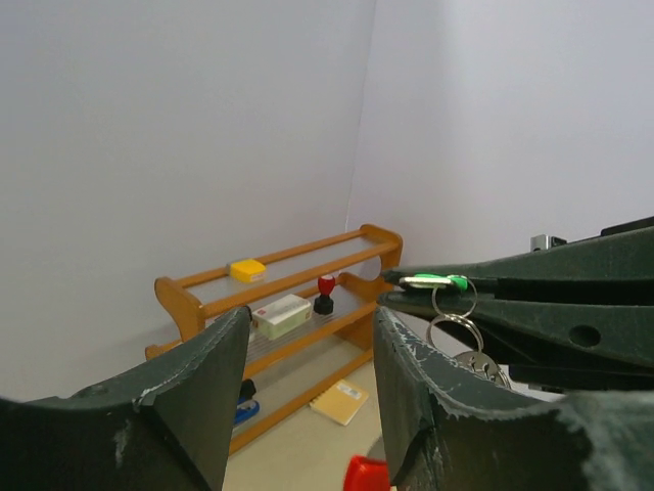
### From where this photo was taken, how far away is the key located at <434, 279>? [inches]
6.4

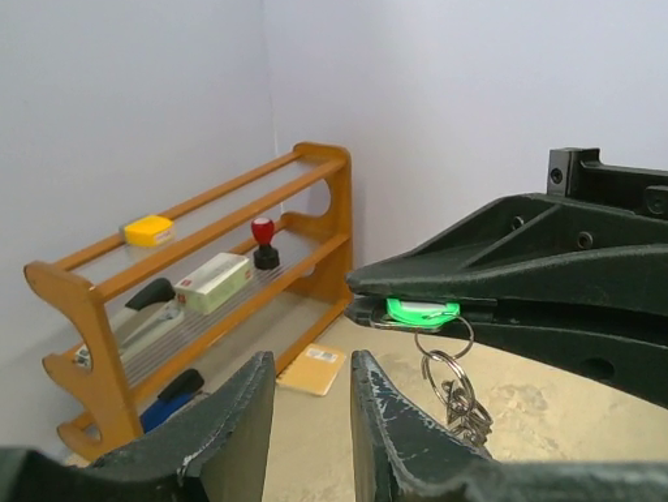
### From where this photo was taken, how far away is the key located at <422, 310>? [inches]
6.3

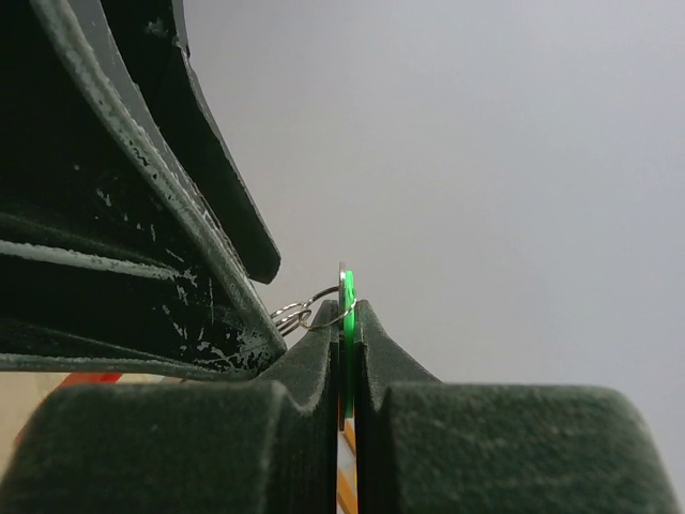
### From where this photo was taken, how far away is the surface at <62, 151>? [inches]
2.8

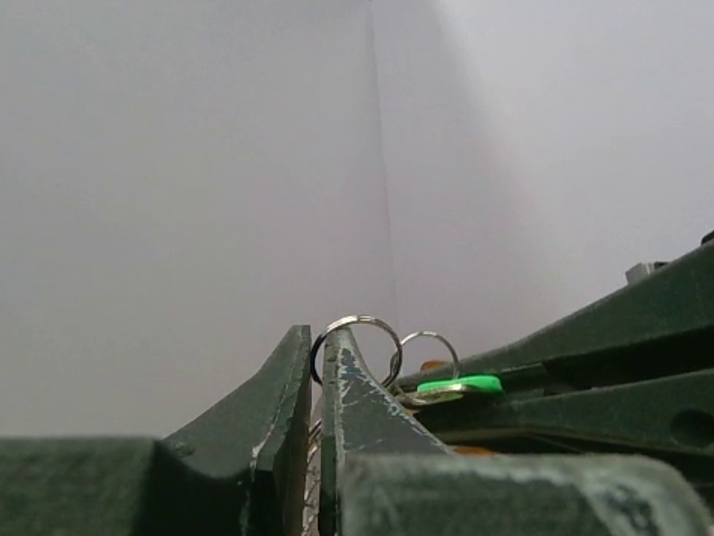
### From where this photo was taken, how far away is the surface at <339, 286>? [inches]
35.4

